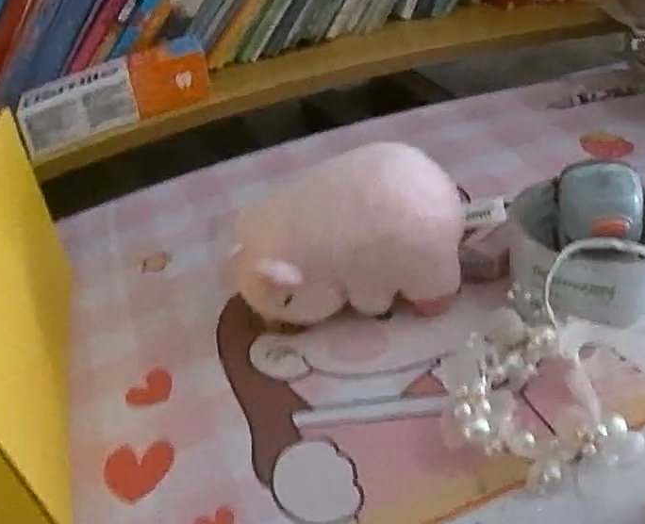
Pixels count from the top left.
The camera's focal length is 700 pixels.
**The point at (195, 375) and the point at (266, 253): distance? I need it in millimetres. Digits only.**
69

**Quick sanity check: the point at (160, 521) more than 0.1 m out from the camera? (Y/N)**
Y.

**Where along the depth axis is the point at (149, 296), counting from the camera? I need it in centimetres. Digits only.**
39.3

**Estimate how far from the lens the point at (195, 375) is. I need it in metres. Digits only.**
0.331

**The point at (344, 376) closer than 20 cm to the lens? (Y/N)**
N.

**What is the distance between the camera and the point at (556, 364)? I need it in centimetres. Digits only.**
28.4

